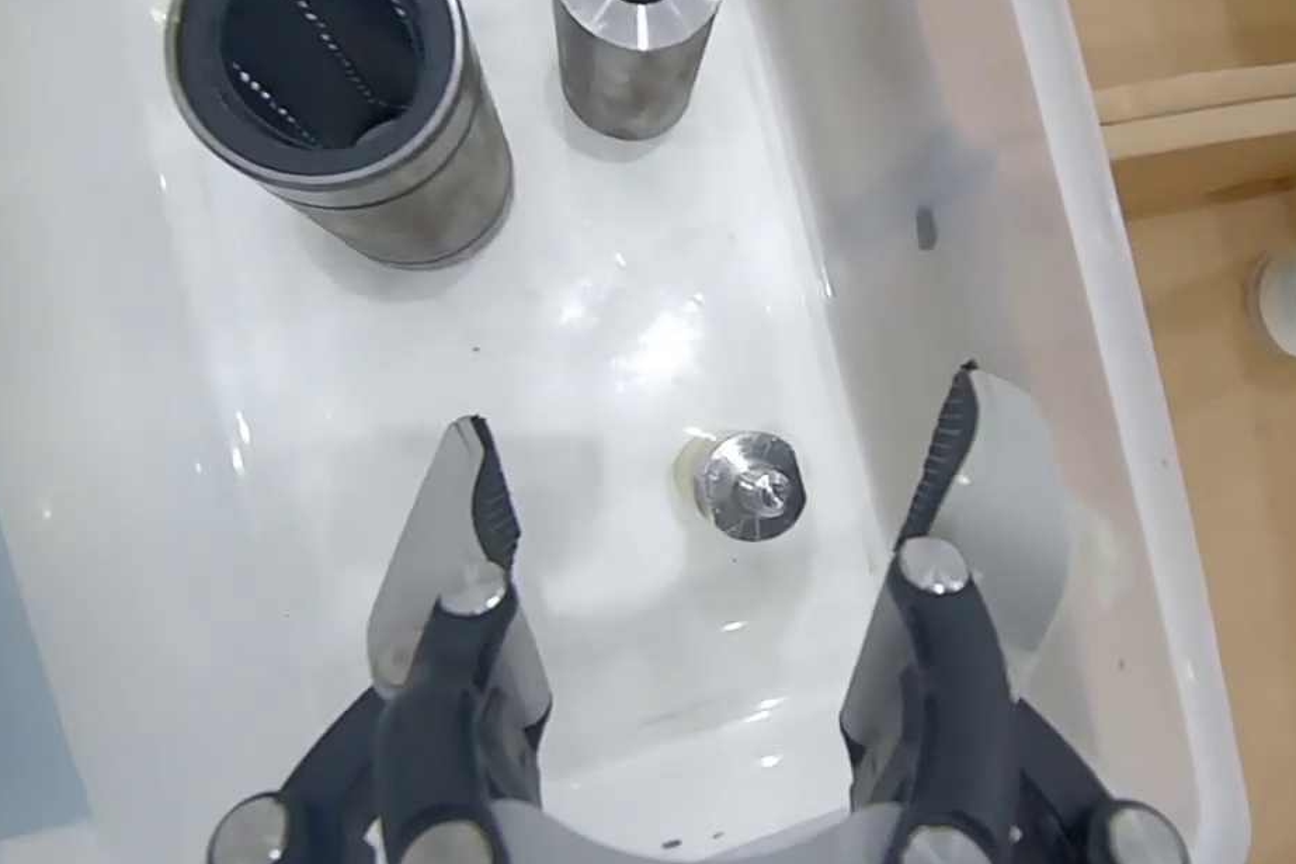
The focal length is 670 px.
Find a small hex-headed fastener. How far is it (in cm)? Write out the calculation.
Pixel: (750, 503)
Edge pixels: (733, 432), (748, 541)
Size in the image = sqrt((748 - 733)^2 + (541 - 432)^2) = 110 px
Physical size: about 2.4 cm
Depth = focal length * physical size / size in the image = 670 * 2.4 / 110 = 14.6 cm
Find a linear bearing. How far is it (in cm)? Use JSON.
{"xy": [336, 108], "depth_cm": 15.8}
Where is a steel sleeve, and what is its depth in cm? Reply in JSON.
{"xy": [636, 28], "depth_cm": 14.3}
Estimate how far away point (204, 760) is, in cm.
17.8
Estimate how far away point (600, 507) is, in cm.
19.4
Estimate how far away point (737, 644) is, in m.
0.20
